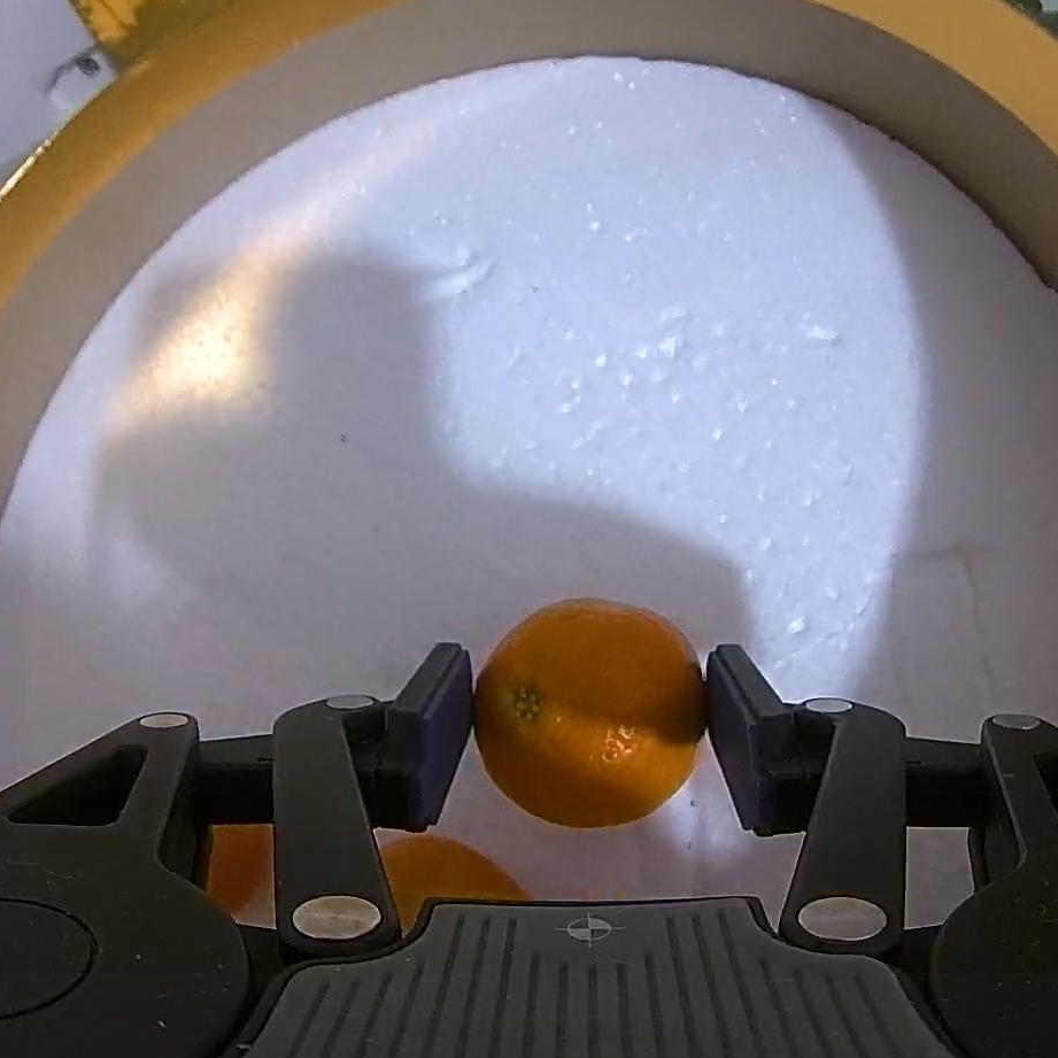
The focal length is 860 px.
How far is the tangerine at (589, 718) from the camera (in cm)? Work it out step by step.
True span ≈ 3.7 cm
Opposite edges: (589, 599), (589, 827)
Span in the image = 827 - 599 = 228 px
Depth = focal length · true span / span in the image = 860 · 3.7 / 228 = 14.0 cm
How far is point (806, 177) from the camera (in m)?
0.223
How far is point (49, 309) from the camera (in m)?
0.261
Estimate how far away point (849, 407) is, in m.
0.195
